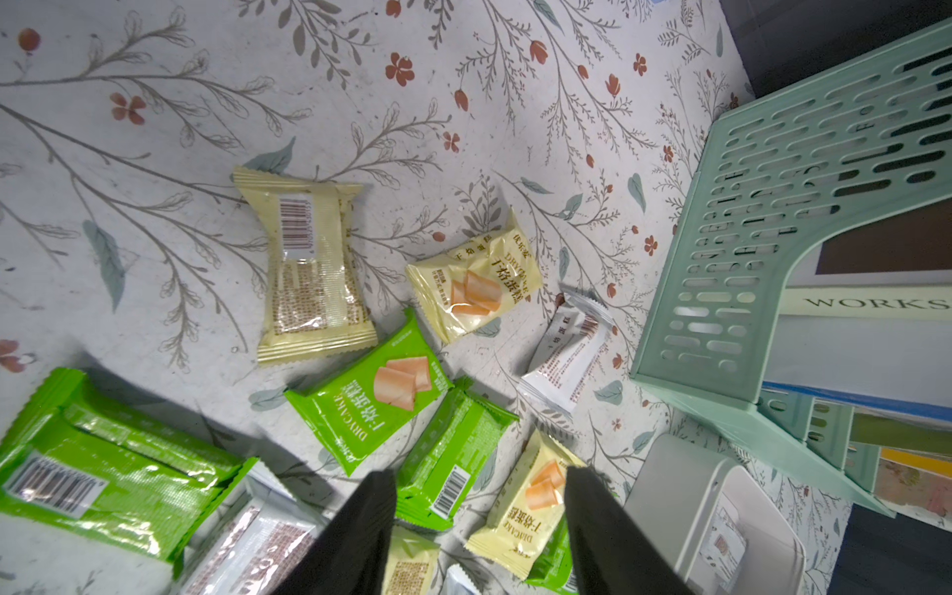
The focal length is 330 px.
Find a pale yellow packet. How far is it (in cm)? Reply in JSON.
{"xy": [527, 511], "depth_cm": 21.9}
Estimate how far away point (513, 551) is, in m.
0.22
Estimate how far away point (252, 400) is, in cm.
16.2
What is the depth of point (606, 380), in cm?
27.3
